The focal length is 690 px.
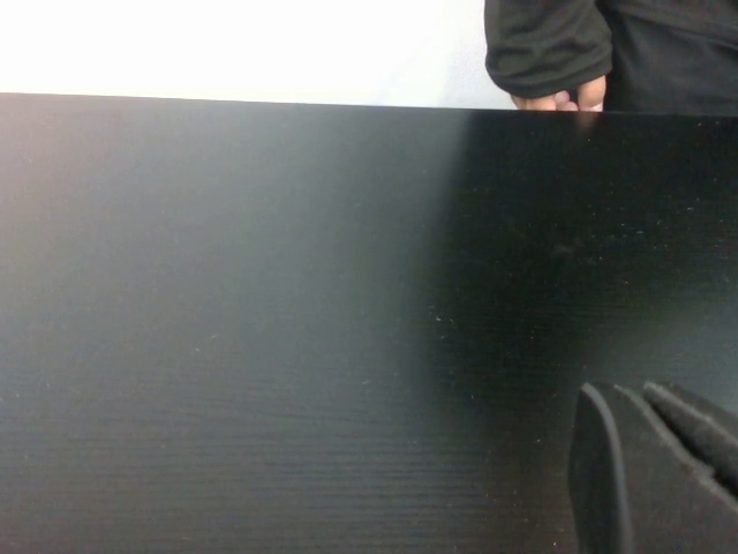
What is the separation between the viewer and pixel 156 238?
1.505ft

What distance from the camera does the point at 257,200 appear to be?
1.601 ft

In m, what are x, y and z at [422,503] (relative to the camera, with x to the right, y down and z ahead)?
(0.025, 0.094, 0.303)

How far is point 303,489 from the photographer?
310 millimetres

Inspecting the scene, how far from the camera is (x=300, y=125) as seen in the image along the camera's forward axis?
0.569 meters

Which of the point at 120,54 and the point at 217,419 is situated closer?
the point at 217,419

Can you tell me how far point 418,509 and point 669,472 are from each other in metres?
0.226

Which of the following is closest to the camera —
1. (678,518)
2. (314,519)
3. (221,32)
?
(678,518)

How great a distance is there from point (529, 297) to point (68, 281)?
27.8 centimetres

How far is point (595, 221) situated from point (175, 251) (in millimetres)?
274

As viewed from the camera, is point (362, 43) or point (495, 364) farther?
point (362, 43)

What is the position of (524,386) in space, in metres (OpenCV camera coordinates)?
(0.081, 0.050, 0.353)

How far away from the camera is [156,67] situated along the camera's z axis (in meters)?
0.689

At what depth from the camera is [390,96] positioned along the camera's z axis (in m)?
0.704

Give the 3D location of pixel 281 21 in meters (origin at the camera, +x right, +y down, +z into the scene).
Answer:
(-0.078, -0.251, 0.663)

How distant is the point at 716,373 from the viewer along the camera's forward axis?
35.8 centimetres

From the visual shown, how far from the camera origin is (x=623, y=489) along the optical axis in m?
0.086

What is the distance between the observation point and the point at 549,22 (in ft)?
1.915

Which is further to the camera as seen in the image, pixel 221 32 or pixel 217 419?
pixel 221 32

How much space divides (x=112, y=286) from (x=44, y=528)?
16.0cm

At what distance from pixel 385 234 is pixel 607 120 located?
227 millimetres

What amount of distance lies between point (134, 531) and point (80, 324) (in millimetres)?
144

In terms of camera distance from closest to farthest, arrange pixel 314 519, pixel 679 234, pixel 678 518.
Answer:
pixel 678 518
pixel 314 519
pixel 679 234
